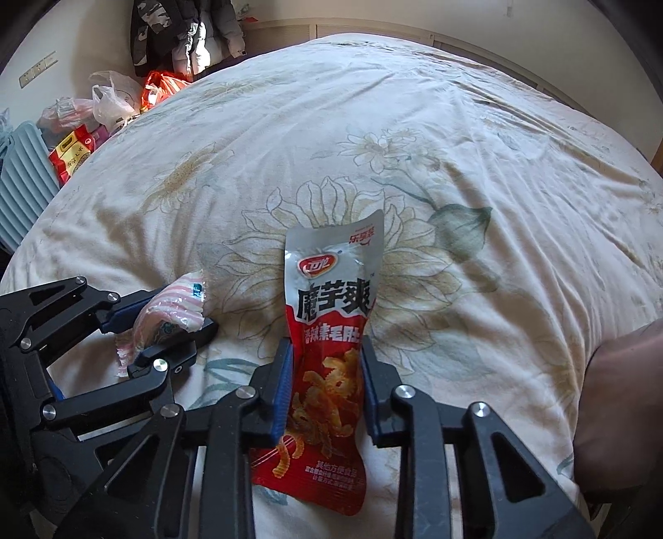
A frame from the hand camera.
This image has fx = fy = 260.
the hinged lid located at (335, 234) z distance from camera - no hinged lid in view
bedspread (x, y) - (414, 145)
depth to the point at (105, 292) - 10 centimeters
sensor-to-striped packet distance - 10 centimeters
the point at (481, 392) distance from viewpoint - 10 centimeters
